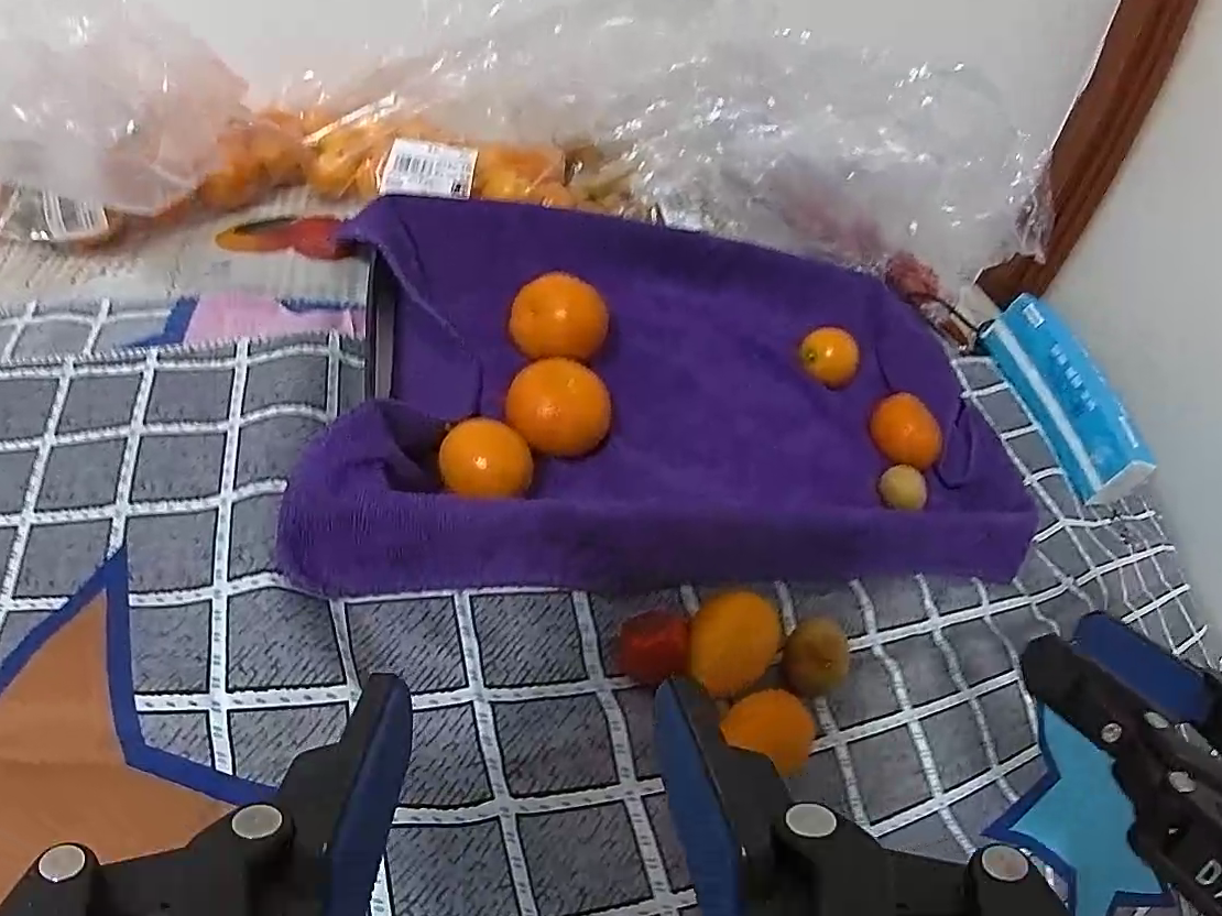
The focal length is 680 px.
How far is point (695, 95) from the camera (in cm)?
35.5
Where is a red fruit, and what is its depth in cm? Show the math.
Pixel: (651, 642)
Endpoints: (644, 686), (656, 609)
Size in pixels = √((656 - 644)² + (686 - 609)²) = 78 px
Real size ≈ 2.6 cm
Depth = focal length · real size / size in pixels = 680 · 2.6 / 78 = 22.7 cm
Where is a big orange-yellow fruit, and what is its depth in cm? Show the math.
Pixel: (734, 640)
Endpoints: (730, 698), (740, 589)
Size in pixels = √((740 - 730)² + (698 - 589)²) = 109 px
Real size ≈ 3.7 cm
Depth = focal length · real size / size in pixels = 680 · 3.7 / 109 = 23.1 cm
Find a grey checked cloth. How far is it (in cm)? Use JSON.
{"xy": [213, 460], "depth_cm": 23.5}
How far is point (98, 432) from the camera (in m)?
0.23
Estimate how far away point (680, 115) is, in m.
0.36
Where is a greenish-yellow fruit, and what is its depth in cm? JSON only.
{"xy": [815, 654], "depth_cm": 22.4}
